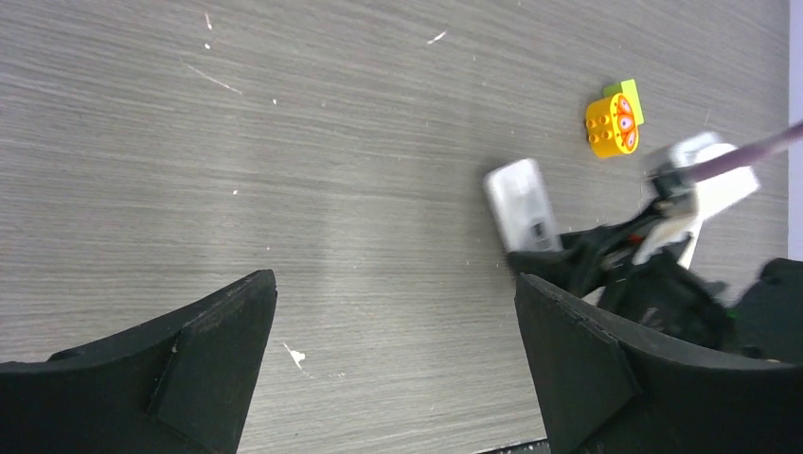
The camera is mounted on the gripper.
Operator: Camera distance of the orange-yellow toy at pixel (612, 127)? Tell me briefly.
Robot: It's roughly 42.2 centimeters from the lens.
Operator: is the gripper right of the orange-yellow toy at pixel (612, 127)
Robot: no
